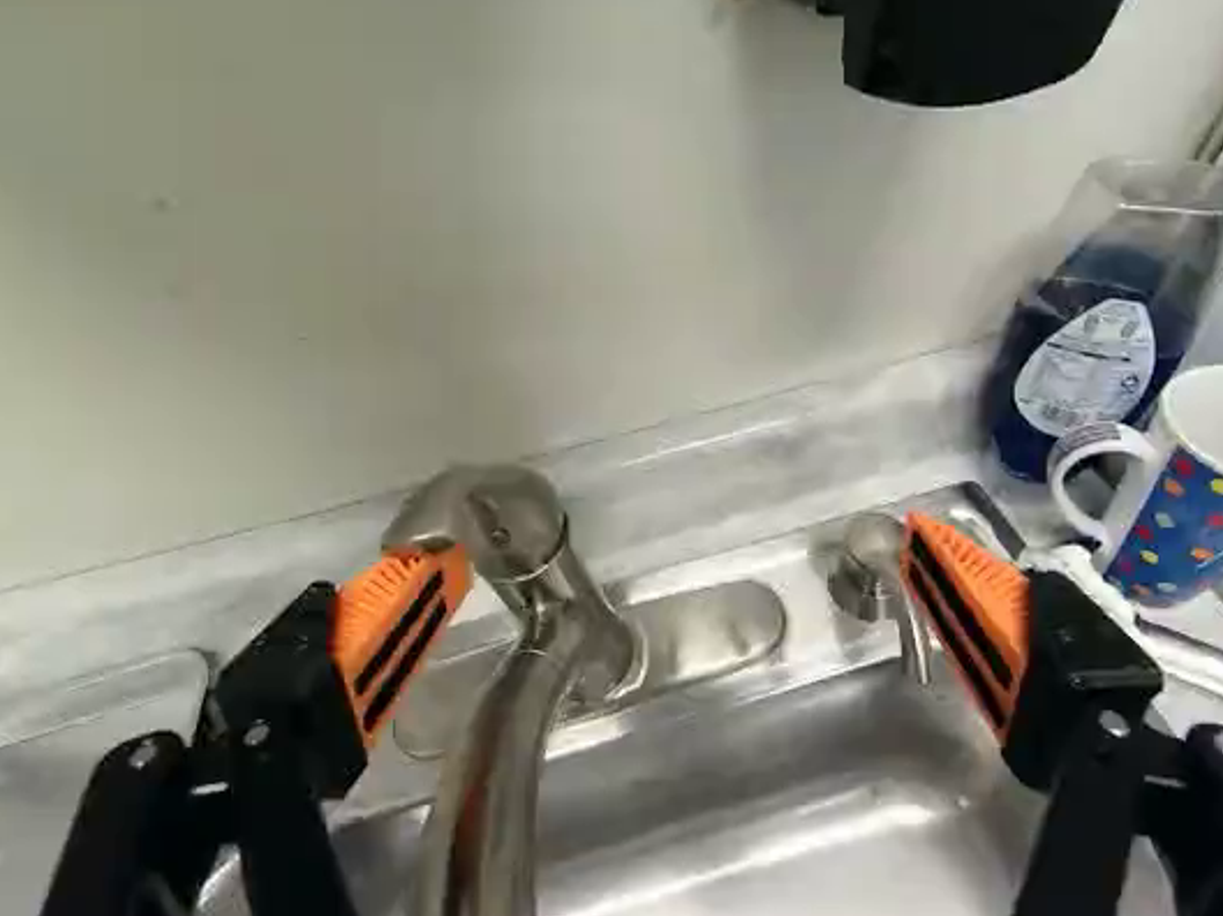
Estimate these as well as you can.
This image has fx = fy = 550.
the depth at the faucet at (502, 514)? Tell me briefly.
The faucet at (502, 514) sits about 9.3 in away.
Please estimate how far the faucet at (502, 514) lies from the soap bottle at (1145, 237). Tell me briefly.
I get 13.0 in.
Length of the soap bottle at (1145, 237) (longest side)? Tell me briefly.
Looks like 8.2 in.
